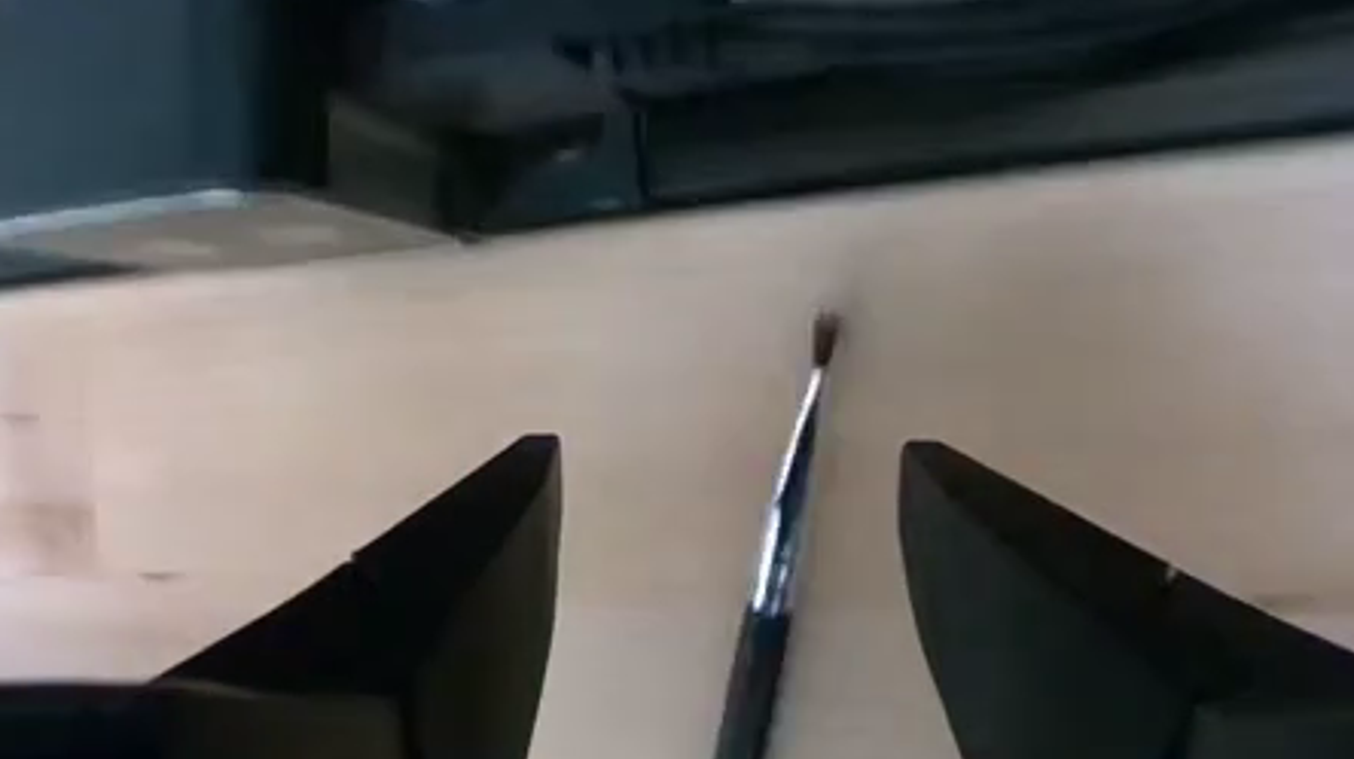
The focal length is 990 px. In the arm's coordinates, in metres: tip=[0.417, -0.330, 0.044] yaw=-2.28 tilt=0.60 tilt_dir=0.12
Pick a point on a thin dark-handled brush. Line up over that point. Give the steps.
Thin dark-handled brush: pixel (779, 531)
Where the gripper would land: (807, 481)
Error right in the image ~ -0.005 m
Error up in the image ~ -0.007 m
Image right, in the arm's axes = (cos(yaw), sin(yaw)) = (cos(-2.28), sin(-2.28)) = (-0.651, -0.759)
Image up, in the arm's axes = (-sin(yaw), cos(yaw)) = (0.759, -0.651)
Move = error right * image right + error up * image up = -0.005 * (-0.651, -0.759) + (-0.007) * (0.759, -0.651) = (-0.002, 0.008) m
Target = tip + move = (0.417, -0.330) + (-0.002, 0.008) = (0.415, -0.322) m
Distance to move = sqrt((-0.002)**2 + 0.008**2) = 0.008 m
Lined up before moving (within 0.02 m)? 0.008 < 0.02, so yes
